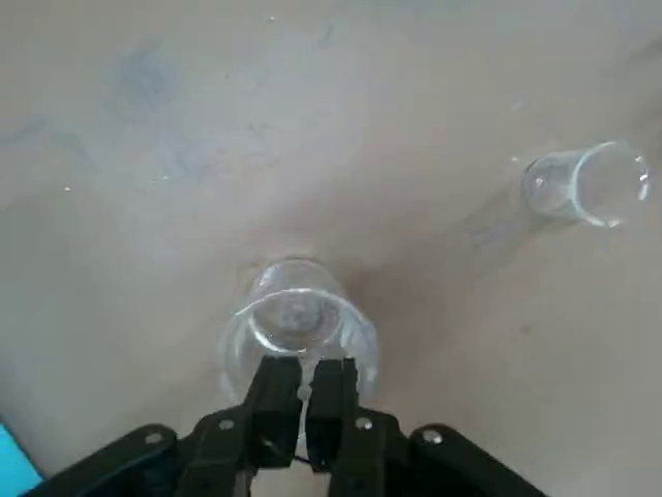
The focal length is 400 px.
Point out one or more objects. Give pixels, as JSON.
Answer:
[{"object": "beaker", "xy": [249, 337]}, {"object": "glass rod", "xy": [304, 391]}]

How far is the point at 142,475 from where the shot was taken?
0.09 metres

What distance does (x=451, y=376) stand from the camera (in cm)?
31.3

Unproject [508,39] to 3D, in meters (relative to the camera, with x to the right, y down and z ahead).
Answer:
(0.121, -0.148, 0.276)

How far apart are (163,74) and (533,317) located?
0.32 metres

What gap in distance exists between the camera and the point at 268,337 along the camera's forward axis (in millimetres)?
292

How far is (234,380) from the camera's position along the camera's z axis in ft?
0.97

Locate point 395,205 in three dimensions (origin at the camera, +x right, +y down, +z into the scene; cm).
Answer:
(4.4, -3.4, 28.7)

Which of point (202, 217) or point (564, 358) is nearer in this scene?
point (202, 217)

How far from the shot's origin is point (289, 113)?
0.27 m

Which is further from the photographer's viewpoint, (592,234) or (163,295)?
(592,234)

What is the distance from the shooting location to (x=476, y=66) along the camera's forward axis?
277mm

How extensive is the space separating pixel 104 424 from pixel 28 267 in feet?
0.41

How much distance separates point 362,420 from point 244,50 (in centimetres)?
24.6

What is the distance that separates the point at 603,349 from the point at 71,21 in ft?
1.48

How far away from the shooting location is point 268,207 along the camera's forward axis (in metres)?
0.28

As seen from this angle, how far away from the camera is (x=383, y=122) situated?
277mm

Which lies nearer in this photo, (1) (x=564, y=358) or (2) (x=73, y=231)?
(2) (x=73, y=231)
